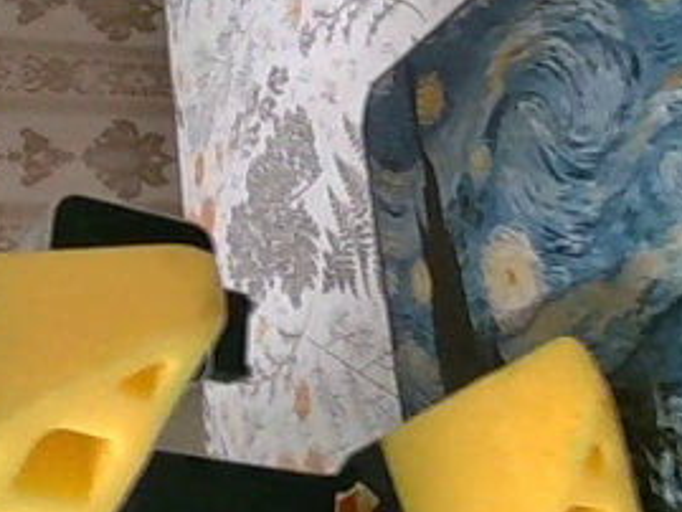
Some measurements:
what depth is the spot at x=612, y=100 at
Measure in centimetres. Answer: 18.8 centimetres, roughly.
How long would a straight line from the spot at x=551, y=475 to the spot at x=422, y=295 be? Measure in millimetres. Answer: Roughly 91 millimetres in a straight line.
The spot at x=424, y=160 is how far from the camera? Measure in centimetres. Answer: The depth is 25.4 centimetres.
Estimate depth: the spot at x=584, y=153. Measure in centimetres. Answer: About 19.7 centimetres from the camera.
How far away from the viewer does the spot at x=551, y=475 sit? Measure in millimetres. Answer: 173 millimetres, roughly.
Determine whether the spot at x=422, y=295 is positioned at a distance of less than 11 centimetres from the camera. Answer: No.
